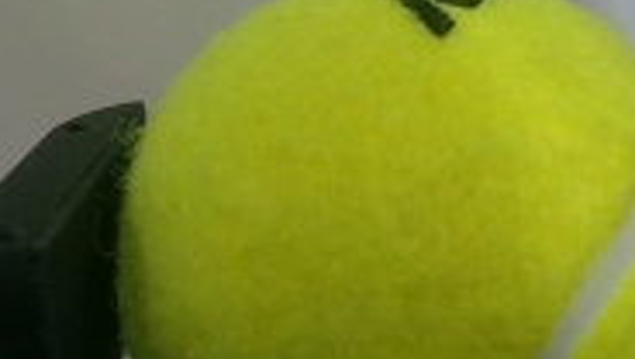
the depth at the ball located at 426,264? Estimated at 6.7 centimeters.
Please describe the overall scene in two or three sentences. A fuzzy yellow-green tennis ball fills most of the view, with part of a dark printed mark at its top and a pale curved seam at its lower right. A dark, angular piece, apparently a gripper finger, is against the ball's left side. The background is a plain, blurred grey.
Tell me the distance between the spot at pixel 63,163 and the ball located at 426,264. Straight line: 4.5 centimeters.
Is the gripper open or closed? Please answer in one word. Unclear
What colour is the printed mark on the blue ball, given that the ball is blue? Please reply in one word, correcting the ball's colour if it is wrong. Yellow-green
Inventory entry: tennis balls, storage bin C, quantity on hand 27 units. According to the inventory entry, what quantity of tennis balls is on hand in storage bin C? The quantity on hand is 27 units.
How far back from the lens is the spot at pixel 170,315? Approximately 7.8 centimeters.
